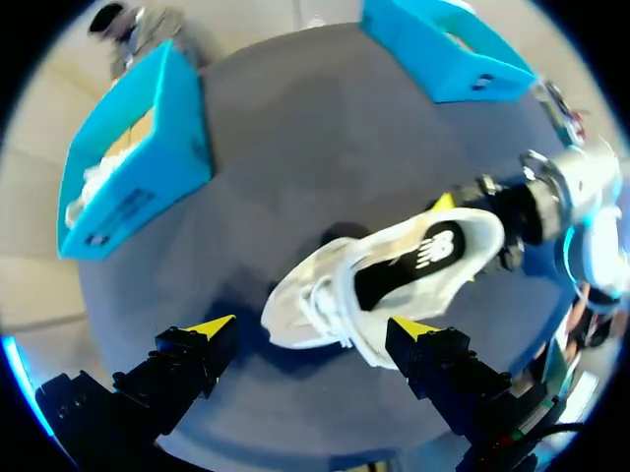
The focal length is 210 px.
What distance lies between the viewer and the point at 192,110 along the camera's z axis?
0.254 m

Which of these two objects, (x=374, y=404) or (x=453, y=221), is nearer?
(x=453, y=221)

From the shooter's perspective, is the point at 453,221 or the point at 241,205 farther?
the point at 241,205

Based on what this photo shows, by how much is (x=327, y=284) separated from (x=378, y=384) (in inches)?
8.39

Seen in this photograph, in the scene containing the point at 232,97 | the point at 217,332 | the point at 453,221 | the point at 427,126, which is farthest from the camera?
the point at 232,97

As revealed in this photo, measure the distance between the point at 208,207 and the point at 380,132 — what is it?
286 mm

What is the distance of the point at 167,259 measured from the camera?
11.17 inches

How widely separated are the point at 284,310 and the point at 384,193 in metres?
0.198

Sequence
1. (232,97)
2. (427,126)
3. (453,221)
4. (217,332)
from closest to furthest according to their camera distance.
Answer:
(217,332) < (453,221) < (427,126) < (232,97)

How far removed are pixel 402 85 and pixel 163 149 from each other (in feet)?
1.300

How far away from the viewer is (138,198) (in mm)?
219

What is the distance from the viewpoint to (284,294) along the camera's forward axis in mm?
216

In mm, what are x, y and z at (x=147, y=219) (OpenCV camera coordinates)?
(-298, -37, 285)

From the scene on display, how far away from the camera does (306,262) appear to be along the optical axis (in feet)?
0.797

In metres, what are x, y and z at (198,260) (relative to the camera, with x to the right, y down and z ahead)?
(-0.174, 0.030, 0.280)

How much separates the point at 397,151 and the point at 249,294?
0.297 meters

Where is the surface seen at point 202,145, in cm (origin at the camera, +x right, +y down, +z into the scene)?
(-17.5, -15.1, 27.0)

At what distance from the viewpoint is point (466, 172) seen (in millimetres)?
264

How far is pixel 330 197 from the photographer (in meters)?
0.274

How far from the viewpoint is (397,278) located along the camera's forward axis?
232 millimetres

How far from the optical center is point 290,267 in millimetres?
272

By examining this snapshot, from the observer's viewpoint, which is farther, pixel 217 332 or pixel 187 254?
pixel 187 254

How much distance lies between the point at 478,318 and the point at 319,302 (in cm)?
28.9
